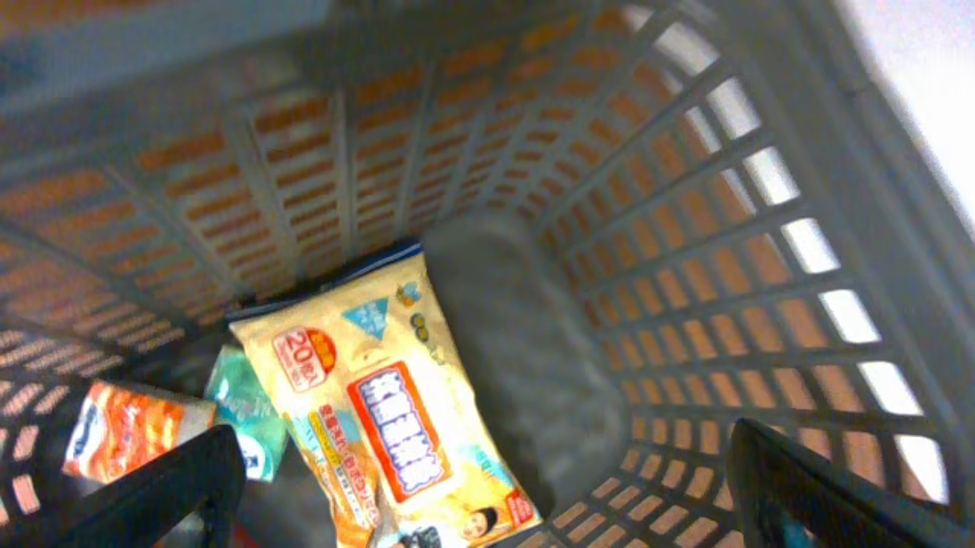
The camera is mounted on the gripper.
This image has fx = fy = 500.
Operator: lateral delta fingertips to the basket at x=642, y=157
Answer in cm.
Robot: 8.5 cm right.
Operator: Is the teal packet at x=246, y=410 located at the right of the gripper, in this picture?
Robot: No.
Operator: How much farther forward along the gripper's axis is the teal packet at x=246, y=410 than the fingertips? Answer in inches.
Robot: 6.4 in.
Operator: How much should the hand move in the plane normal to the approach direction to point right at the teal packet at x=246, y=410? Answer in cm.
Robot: 14.8 cm left, 13.3 cm down.
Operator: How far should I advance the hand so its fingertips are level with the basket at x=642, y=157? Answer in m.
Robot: 0.206 m.
